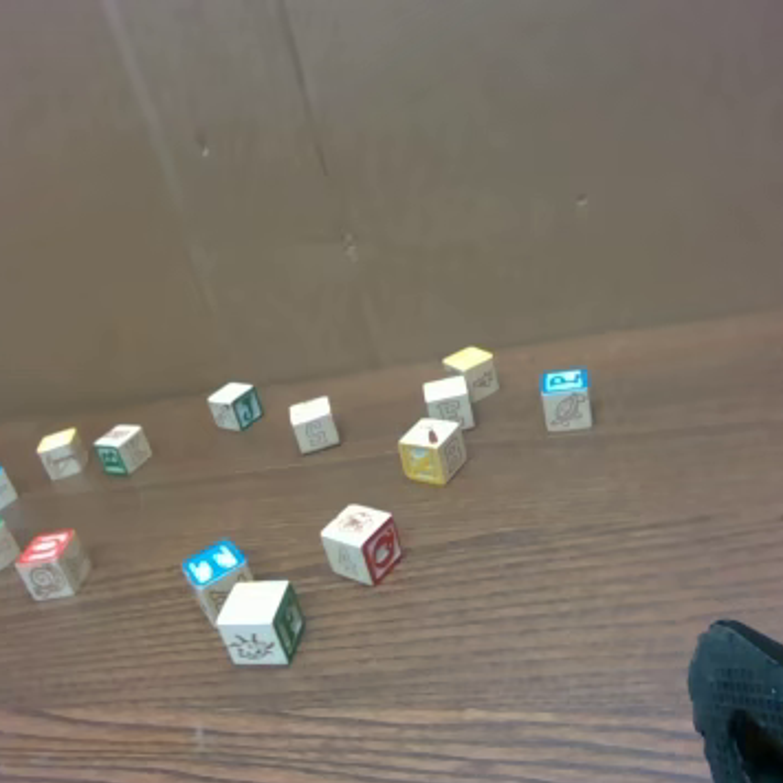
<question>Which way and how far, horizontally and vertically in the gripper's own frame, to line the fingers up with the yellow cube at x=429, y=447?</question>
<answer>right 47 millimeters, then down 146 millimeters</answer>
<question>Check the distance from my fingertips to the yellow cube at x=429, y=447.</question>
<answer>357 millimeters</answer>
